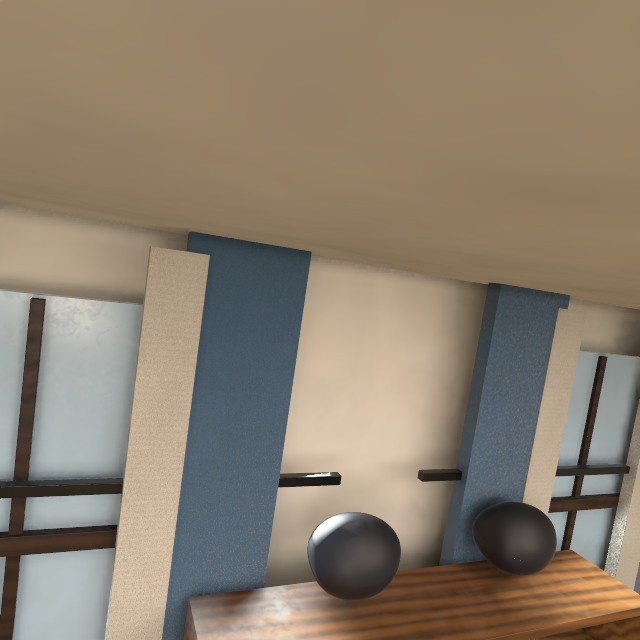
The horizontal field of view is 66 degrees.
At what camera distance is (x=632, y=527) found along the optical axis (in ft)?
6.635

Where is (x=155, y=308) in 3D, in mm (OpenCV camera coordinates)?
(-398, -28, 1180)

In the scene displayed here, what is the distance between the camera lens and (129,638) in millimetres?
1265

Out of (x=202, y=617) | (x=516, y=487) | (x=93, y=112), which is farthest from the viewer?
(x=516, y=487)

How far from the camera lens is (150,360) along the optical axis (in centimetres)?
119.2

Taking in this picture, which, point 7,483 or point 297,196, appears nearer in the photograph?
point 297,196

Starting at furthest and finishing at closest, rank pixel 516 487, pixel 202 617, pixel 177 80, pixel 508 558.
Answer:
pixel 516 487
pixel 508 558
pixel 202 617
pixel 177 80

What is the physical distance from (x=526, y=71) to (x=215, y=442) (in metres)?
1.259

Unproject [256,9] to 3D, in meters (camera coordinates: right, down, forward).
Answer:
(-0.017, -0.082, 0.130)

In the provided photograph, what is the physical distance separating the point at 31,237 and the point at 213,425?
0.669m

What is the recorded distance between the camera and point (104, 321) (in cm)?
121.6

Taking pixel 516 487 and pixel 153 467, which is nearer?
pixel 153 467

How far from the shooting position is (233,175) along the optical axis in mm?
373

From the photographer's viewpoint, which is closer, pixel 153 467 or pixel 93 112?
pixel 93 112

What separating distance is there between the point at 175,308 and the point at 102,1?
3.617 feet

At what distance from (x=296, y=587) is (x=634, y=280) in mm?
1196

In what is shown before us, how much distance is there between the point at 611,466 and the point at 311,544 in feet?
4.476

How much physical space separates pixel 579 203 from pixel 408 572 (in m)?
1.553

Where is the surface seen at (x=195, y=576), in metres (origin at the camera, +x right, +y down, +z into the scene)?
(-0.336, 0.693, 1.317)

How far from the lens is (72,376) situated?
3.954ft

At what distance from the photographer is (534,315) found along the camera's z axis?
1662mm

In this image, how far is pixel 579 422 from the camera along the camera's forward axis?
1.934m

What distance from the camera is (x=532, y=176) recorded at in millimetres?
253
